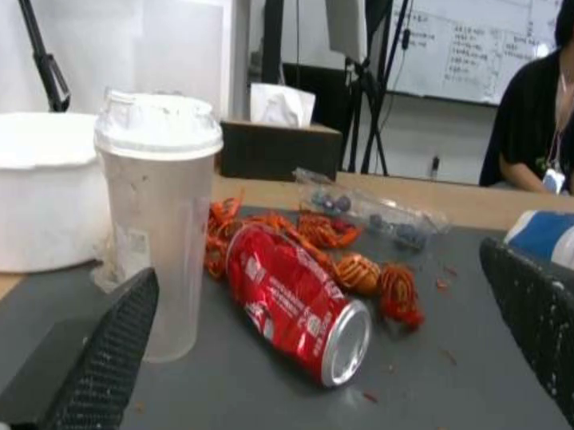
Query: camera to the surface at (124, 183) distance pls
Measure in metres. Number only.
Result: 0.247
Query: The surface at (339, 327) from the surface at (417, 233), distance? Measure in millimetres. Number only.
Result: 300
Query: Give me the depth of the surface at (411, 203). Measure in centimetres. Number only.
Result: 71.2
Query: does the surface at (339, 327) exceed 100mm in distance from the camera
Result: yes
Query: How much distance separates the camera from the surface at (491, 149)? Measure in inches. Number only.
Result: 76.0
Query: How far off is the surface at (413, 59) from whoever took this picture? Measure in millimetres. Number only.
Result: 2577
